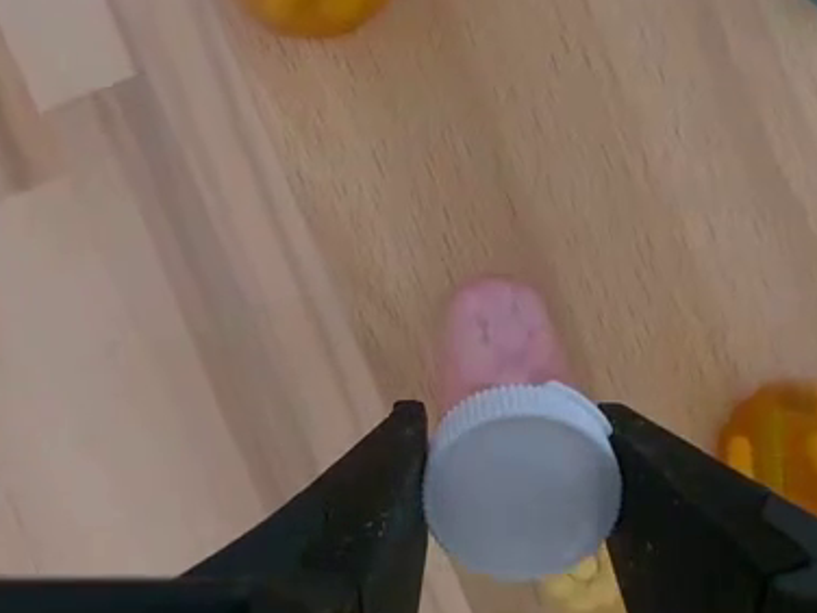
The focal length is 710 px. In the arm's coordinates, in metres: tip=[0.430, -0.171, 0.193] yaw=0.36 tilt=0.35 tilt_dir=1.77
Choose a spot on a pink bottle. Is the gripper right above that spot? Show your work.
Pink bottle: at (492, 333)
Spot straight below the gripper: (522, 426)
Offset right in the image: about -0.001 m
Offset up in the image: about 0.012 m
Image right, in the arm's axes = (cos(yaw), sin(yaw)) = (cos(0.36), sin(0.36)) = (0.936, 0.352)
Image up, in the arm's axes = (-sin(yaw), cos(yaw)) = (-0.352, 0.936)
Move = offset right * image right + offset up * image up = -0.001 * (0.936, 0.352) + 0.012 * (-0.352, 0.936) = (-0.005, 0.011) m
New position = tip + move = (0.430, -0.171) + (-0.005, 0.011) = (0.425, -0.160) m
Distance to move = sqrt((-0.005)^2 + 0.011^2) = 0.012 m
Lined up (within 0.02 m)? 0.012 < 0.02, so yes
